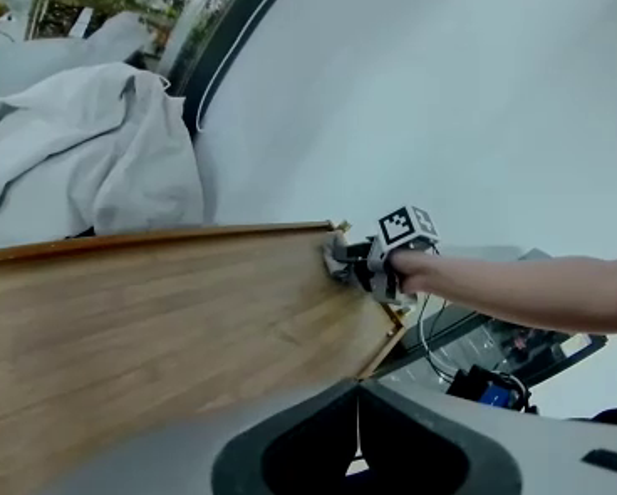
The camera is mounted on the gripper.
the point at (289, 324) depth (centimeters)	35
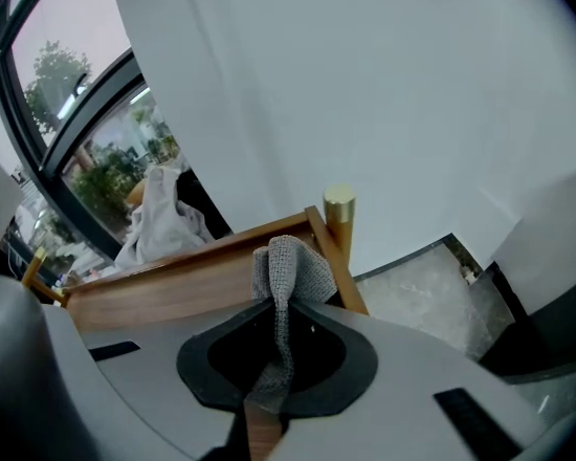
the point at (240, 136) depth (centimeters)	21
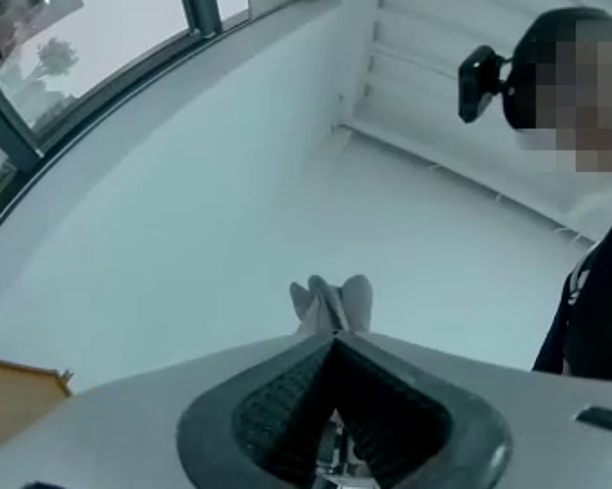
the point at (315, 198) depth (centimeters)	183
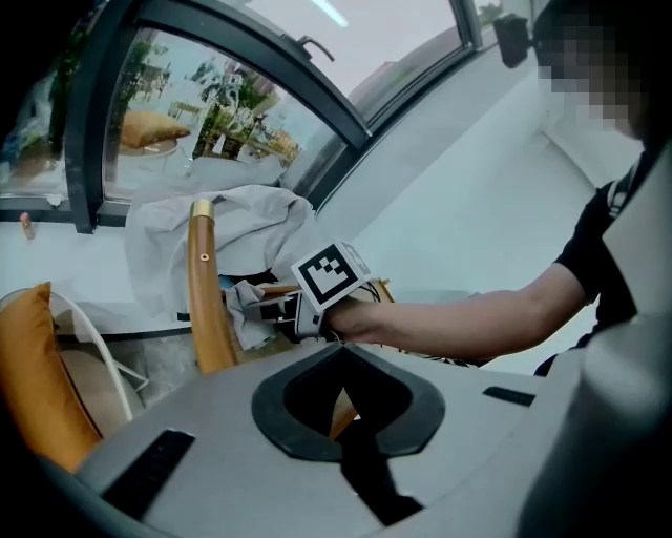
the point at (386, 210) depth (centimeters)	55
